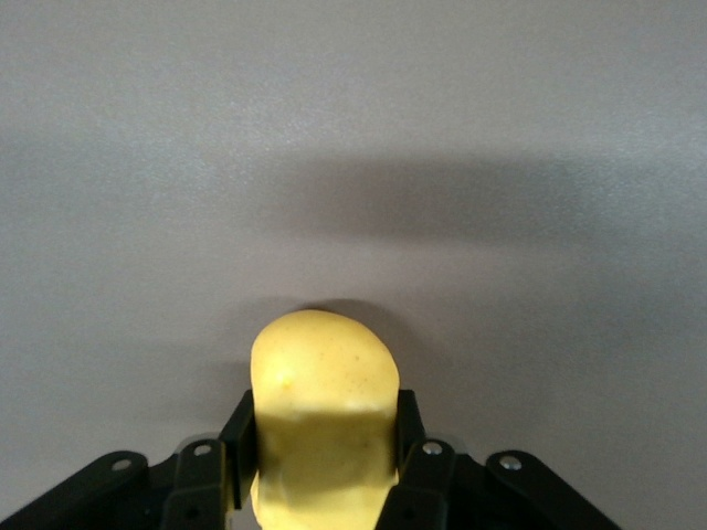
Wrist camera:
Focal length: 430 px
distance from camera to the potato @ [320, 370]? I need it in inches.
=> 5.2
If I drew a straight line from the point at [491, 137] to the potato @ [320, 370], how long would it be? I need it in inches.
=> 3.8
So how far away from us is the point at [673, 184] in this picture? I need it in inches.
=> 5.8
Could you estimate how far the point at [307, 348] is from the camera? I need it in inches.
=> 5.3
